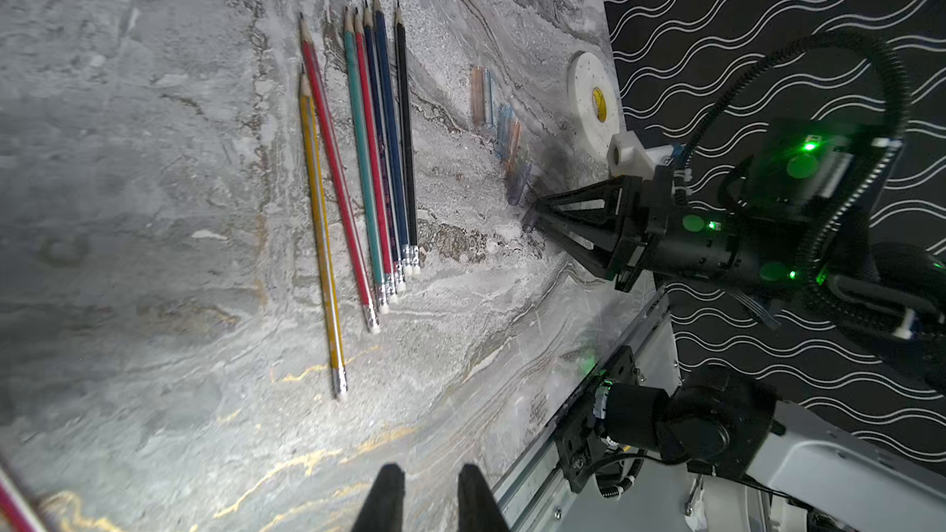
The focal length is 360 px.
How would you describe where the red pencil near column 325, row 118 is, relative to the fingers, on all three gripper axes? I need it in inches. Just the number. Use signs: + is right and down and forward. -2.6, -2.9, +6.8
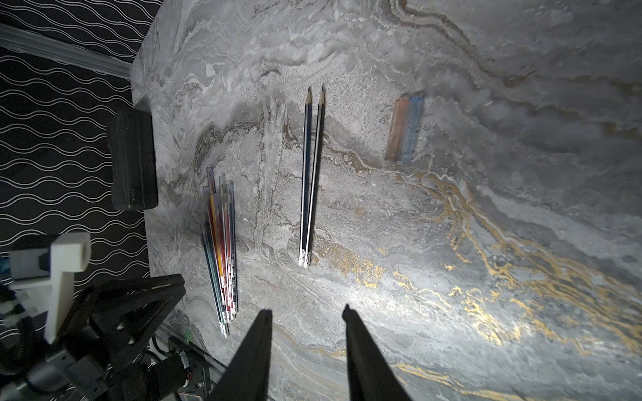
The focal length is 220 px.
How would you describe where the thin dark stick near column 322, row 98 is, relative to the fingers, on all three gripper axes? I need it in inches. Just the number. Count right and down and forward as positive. +0.4, -2.7, +7.3
